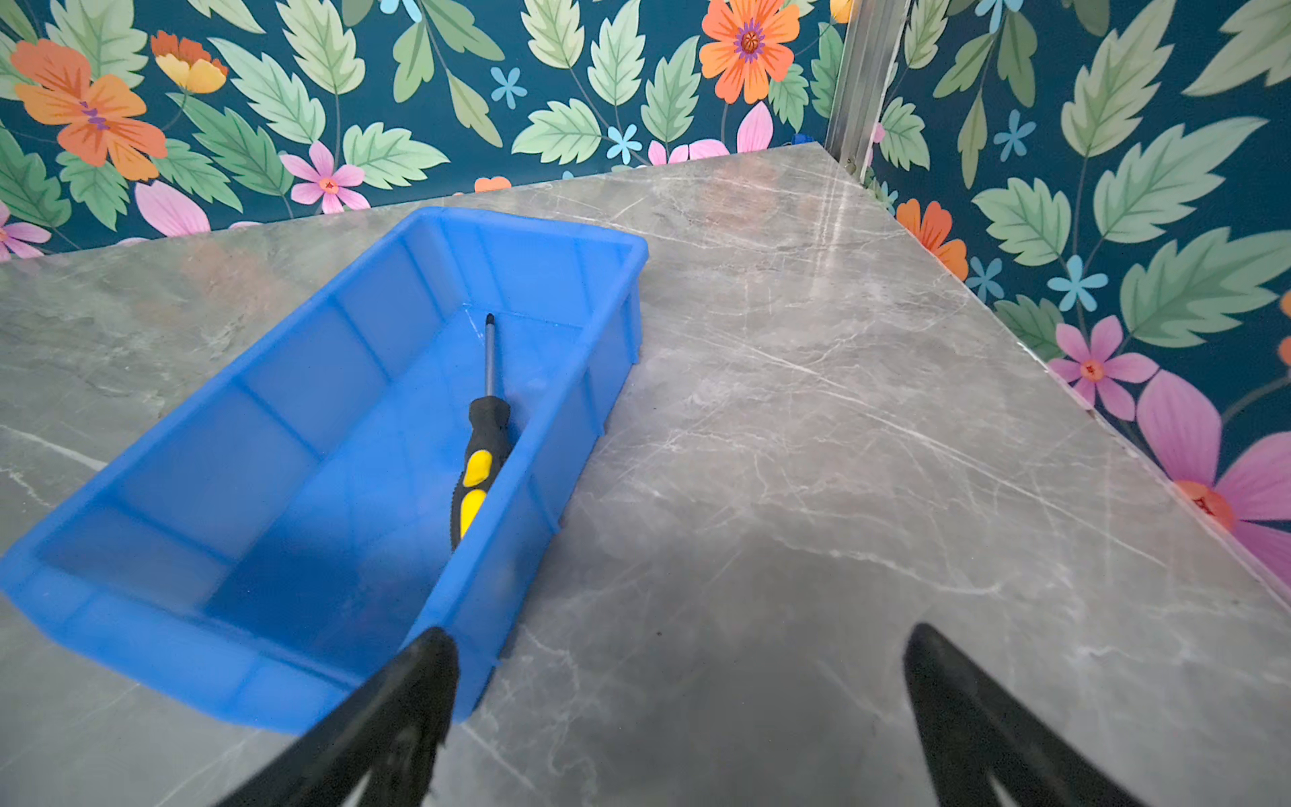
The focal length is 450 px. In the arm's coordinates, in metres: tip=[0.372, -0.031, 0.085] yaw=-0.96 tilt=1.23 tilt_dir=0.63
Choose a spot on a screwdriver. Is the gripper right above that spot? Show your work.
Screwdriver: at (491, 413)
Where the gripper would land: (673, 721)
Offset right in the picture ~ -0.080 m
Offset up in the picture ~ 0.109 m
Picture right, in the arm's axes = (cos(yaw), sin(yaw)) = (cos(-0.96), sin(-0.96)) = (0.574, -0.819)
Picture up, in the arm's axes = (-sin(yaw), cos(yaw)) = (0.819, 0.574)
Move = offset right * picture right + offset up * picture up = -0.080 * (0.574, -0.819) + 0.109 * (0.819, 0.574) = (0.043, 0.128) m
New position = tip + move = (0.372, -0.031) + (0.043, 0.128) = (0.415, 0.097) m
Length of the move = sqrt(0.043**2 + 0.128**2) = 0.135 m
Lined up (within 0.02 m)? 0.135 >= 0.02, so no
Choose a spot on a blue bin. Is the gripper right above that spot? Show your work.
Blue bin: at (244, 564)
Where the gripper would land: (673, 721)
Offset right in the picture ~ -0.172 m
Offset up in the picture ~ 0.052 m
Picture right, in the arm's axes = (cos(yaw), sin(yaw)) = (cos(-0.96), sin(-0.96)) = (0.574, -0.819)
Picture up, in the arm's axes = (-sin(yaw), cos(yaw)) = (0.819, 0.574)
Move = offset right * picture right + offset up * picture up = -0.172 * (0.574, -0.819) + 0.052 * (0.819, 0.574) = (-0.056, 0.171) m
New position = tip + move = (0.372, -0.031) + (-0.056, 0.171) = (0.316, 0.140) m
Length of the move = sqrt((-0.056)**2 + 0.171**2) = 0.180 m
Lined up (within 0.02 m)? 0.180 >= 0.02, so no
